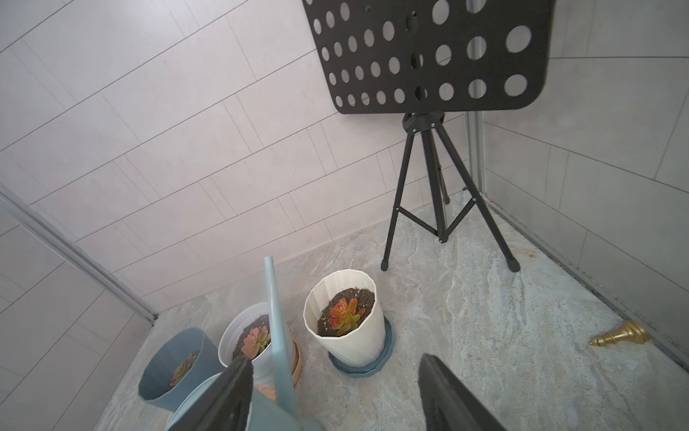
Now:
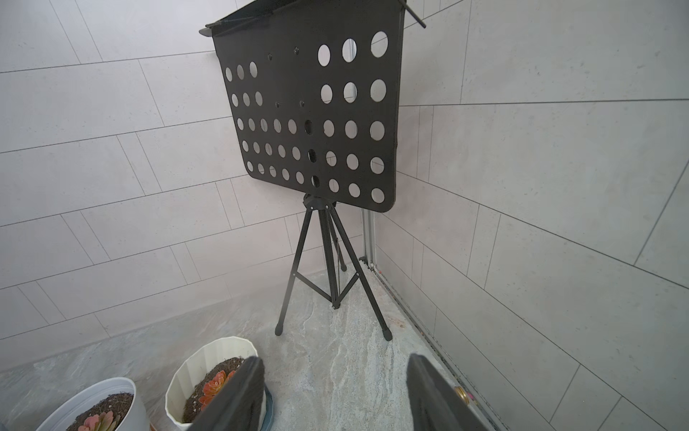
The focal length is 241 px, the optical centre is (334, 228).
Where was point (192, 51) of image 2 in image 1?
out of view
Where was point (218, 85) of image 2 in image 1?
[298, 16]
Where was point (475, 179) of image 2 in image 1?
out of view
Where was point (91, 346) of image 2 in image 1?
[236, 282]
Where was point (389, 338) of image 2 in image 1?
[515, 269]
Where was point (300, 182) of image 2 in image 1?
[400, 101]
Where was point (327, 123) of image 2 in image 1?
[438, 5]
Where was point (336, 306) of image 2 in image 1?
[444, 240]
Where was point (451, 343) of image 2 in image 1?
[610, 273]
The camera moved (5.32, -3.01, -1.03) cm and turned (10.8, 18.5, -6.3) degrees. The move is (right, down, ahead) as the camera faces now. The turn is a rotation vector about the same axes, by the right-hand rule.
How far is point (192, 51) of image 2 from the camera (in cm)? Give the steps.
Same point in image 1: out of view, so can't triangulate
Estimated depth ≈ 51.4 cm
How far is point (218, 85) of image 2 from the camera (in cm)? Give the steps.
Same point in image 1: (298, 16)
Lens distortion: small, but non-square pixels can throw off triangulation
Estimated depth ≈ 54.8 cm
